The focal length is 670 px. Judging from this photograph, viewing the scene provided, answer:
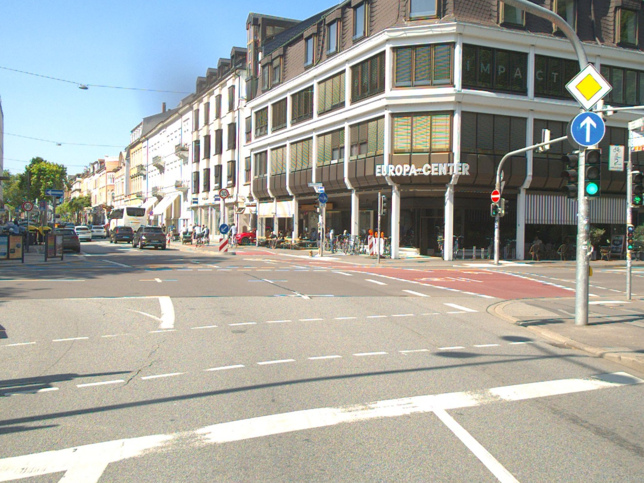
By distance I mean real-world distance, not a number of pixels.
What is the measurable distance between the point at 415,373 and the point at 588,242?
3377cm

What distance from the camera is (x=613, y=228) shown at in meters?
47.0

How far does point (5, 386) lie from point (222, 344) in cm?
309

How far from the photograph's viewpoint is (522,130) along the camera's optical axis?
117ft

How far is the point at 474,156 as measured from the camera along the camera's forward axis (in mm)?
34325

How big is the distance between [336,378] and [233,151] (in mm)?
54358

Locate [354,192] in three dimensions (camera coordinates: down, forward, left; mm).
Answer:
(-2793, 39525, -1963)

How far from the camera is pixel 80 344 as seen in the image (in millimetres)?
9232

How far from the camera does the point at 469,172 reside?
111ft

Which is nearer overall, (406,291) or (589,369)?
(589,369)

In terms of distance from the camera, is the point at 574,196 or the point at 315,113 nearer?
the point at 574,196

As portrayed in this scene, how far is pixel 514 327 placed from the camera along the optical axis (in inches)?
461

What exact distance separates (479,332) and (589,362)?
2529mm

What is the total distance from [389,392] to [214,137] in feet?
204

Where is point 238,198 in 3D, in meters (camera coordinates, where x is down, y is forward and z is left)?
(-3.60, 58.78, 7.43)

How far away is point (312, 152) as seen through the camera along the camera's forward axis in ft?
143

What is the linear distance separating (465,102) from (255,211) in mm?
25276

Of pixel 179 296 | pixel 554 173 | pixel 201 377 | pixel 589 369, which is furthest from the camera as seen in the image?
pixel 554 173

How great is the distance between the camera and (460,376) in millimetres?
7497

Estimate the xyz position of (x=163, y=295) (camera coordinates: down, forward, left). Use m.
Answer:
(1.17, 14.95, 3.58)

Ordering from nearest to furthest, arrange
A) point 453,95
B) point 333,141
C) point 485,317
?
point 485,317
point 453,95
point 333,141

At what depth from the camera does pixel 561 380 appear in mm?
7451

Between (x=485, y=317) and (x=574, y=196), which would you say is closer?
(x=485, y=317)
